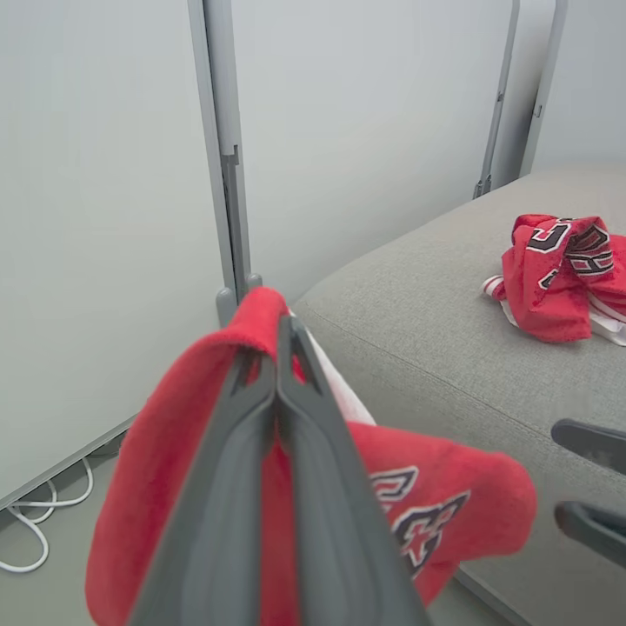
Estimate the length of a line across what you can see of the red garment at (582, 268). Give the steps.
Physical size ≈ 12.8 cm
Edge pixels: (548, 341), (604, 224)
Apparent size = √((604 - 548)² + (341 - 224)²) = 130 px
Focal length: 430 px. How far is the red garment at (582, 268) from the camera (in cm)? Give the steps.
Depth = focal length · physical size / apparent size = 430 · 12.8 / 130 = 42.3 cm
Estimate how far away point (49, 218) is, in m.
0.569
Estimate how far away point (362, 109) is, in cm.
93.9
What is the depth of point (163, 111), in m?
0.632
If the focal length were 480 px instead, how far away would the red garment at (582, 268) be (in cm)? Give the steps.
Depth = focal length · physical size / apparent size = 480 · 12.8 / 130 = 47.3 cm
